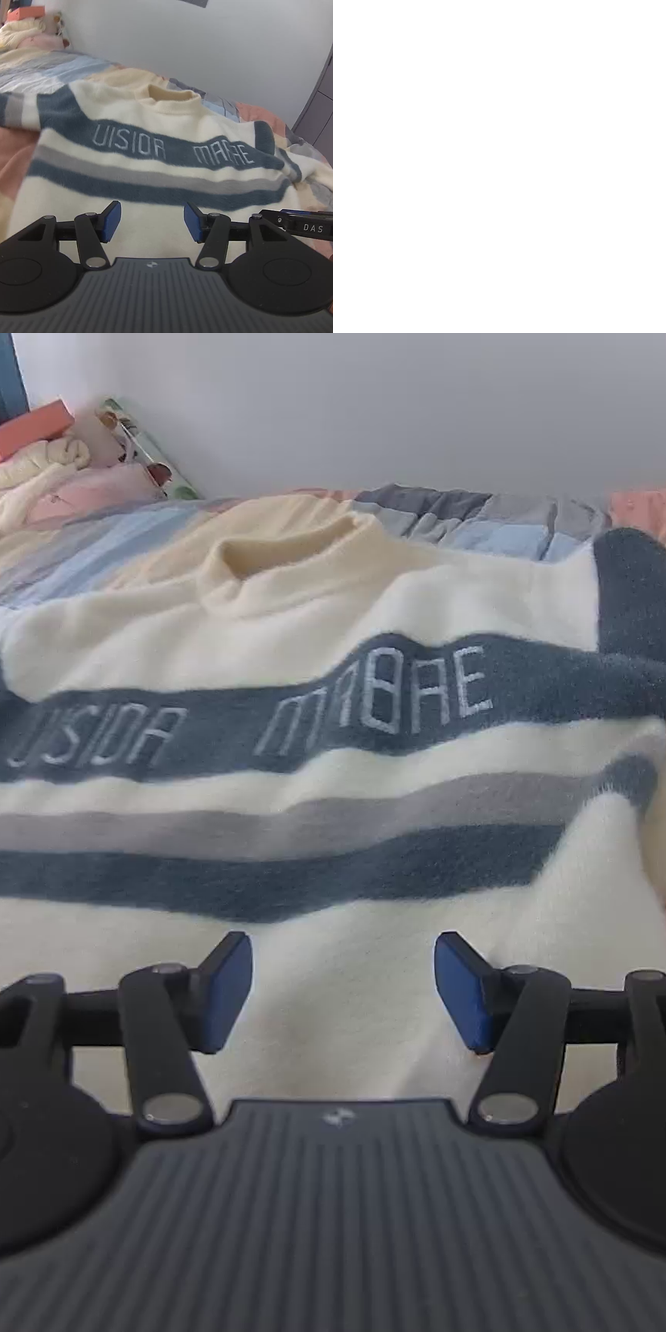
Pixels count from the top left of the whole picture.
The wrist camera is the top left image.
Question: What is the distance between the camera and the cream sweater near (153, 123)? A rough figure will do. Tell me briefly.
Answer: Estimated at 389 mm.

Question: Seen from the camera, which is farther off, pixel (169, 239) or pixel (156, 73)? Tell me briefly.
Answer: Pixel (156, 73) sits farther back.

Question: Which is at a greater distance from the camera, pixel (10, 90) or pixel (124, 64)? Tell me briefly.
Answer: It's pixel (124, 64).

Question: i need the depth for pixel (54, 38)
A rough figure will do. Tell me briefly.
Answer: Looks like 1199 mm.

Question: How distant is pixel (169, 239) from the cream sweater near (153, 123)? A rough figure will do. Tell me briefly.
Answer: Looks like 255 mm.

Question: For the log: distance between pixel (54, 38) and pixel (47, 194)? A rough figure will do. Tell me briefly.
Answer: Just about 1760 mm.

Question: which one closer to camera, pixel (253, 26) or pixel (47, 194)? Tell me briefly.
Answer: I'd say pixel (47, 194).

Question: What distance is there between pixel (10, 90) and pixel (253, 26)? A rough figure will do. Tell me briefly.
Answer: The distance is about 1726 mm.

